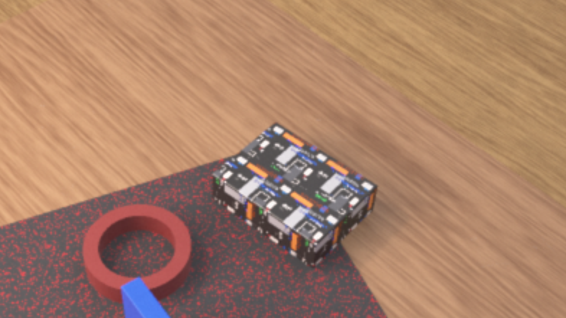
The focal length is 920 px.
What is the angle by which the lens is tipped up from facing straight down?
roughly 42°
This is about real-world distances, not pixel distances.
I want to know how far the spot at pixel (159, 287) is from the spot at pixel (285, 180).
roughly 172mm
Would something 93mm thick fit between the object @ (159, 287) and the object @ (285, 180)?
no
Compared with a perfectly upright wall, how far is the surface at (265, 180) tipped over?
roughly 90°
